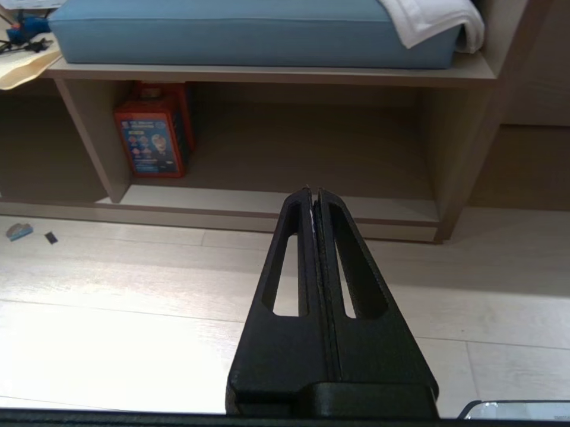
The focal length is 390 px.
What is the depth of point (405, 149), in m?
1.058
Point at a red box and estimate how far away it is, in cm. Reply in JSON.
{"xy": [149, 119], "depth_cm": 89.6}
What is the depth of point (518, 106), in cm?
119.5
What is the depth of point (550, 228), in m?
0.952
